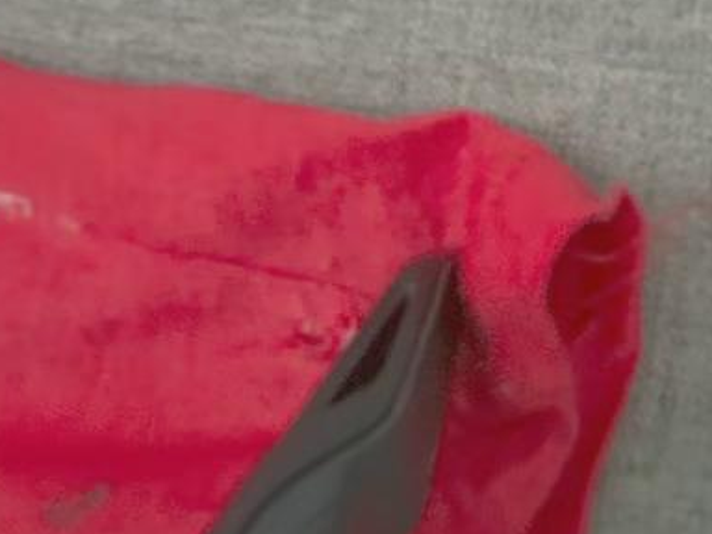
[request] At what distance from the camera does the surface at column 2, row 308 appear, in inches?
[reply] around 4.8 inches
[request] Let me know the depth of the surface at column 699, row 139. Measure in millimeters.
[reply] around 92 millimeters
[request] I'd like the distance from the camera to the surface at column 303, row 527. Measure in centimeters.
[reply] around 7.7 centimeters
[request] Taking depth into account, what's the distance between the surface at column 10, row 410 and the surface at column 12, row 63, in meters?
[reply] around 0.042 meters
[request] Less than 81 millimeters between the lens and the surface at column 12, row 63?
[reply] nope
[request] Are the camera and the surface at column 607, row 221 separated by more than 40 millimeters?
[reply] yep
